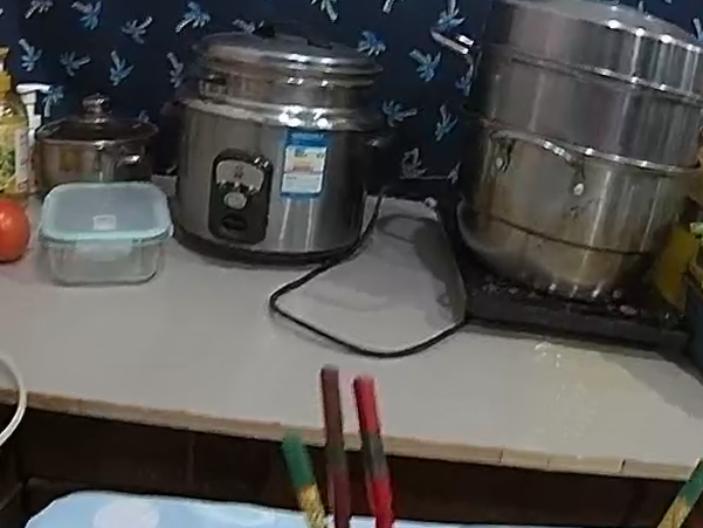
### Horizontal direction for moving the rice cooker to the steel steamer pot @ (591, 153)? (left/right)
Right

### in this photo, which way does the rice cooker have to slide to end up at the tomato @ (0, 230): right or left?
Left

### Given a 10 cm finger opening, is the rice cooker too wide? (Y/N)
Y

